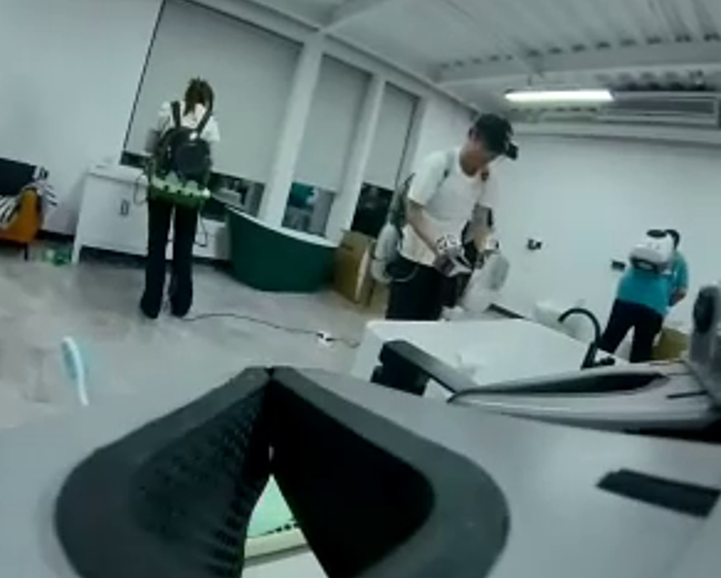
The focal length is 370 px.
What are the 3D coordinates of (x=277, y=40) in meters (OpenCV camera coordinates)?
(-0.769, -2.563, 3.233)

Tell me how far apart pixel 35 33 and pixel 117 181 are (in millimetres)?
1561

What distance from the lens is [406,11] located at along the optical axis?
2.877 m

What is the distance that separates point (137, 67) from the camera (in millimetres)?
2482

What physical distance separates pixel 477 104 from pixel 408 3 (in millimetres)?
2368

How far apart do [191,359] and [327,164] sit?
2.970m

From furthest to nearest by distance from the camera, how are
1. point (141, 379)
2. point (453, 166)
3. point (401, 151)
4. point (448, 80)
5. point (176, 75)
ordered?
point (401, 151) → point (448, 80) → point (176, 75) → point (453, 166) → point (141, 379)

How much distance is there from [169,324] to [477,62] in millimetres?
4111

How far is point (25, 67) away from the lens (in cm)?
187.6

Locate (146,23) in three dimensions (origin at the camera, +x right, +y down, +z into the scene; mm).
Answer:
(-1829, -2316, 2359)

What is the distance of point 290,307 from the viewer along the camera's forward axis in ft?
10.604

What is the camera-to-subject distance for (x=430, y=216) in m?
1.883

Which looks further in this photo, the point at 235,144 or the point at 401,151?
the point at 401,151

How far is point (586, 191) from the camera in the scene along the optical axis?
4.530m

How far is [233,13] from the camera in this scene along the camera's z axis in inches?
110.37

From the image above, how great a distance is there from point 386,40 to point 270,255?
2745 millimetres

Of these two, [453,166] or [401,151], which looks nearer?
[453,166]

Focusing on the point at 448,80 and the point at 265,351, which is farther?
the point at 448,80

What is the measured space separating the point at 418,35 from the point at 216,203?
2.803 m

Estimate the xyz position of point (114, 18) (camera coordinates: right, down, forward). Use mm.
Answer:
(-2061, -2286, 2168)

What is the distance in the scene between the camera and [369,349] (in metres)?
1.609

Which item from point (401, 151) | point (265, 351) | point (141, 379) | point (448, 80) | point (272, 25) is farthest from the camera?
point (401, 151)

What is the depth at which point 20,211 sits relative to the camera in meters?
1.841
